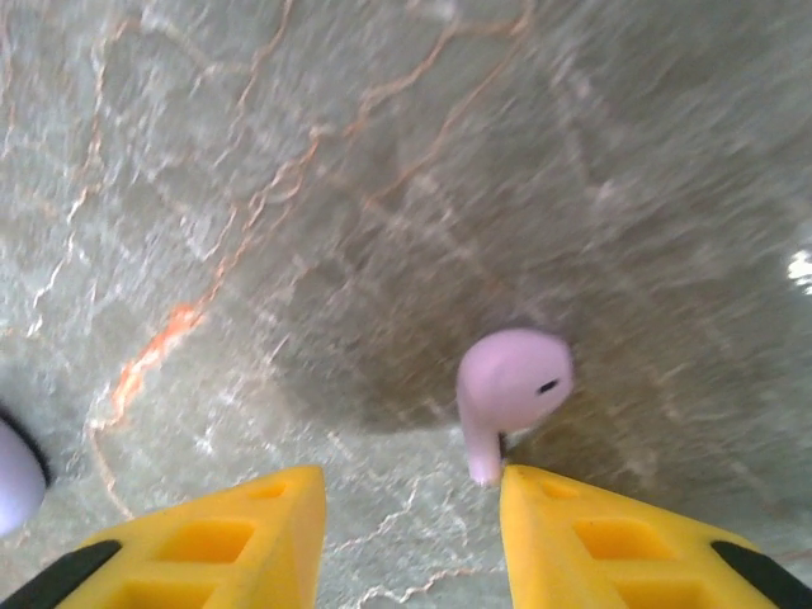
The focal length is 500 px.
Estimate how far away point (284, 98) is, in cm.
7.6
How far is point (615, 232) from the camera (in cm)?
6.7
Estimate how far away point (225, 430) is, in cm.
11.9
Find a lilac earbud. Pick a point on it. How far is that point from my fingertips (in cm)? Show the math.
Where the fingertips would meet: at (413, 486), depth ≈ 9.3 cm
Lilac earbud: at (514, 377), depth ≈ 7.9 cm
Forward = object depth - fingertip depth = 7.9 - 9.3 = -1.4 cm
Right of the fingertips ≈ 1.6 cm
Down from the fingertips ≈ -2.3 cm
Distance = √(forward² + right² + down²) = √((-1.4)² + 1.6² + (-2.3)²) = 3.1 cm
